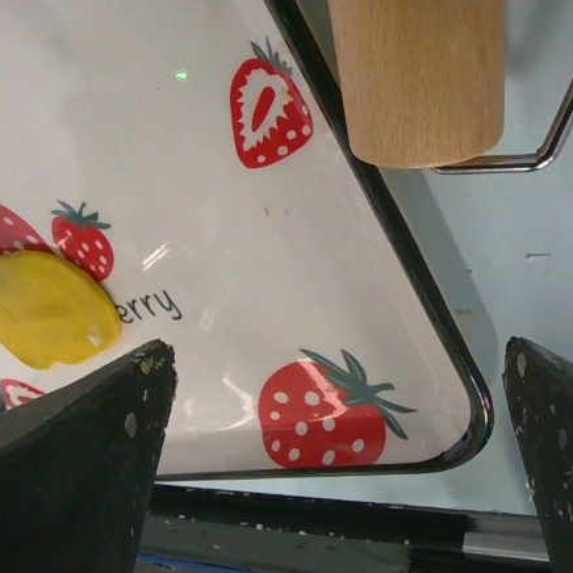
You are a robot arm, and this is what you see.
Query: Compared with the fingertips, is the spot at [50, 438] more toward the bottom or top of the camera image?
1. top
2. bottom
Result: 2.
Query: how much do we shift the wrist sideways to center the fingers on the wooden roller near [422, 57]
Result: right: 0.7 inches
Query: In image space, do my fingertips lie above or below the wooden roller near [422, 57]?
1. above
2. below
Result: 2.
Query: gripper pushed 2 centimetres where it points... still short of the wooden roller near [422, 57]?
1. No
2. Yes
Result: 2.
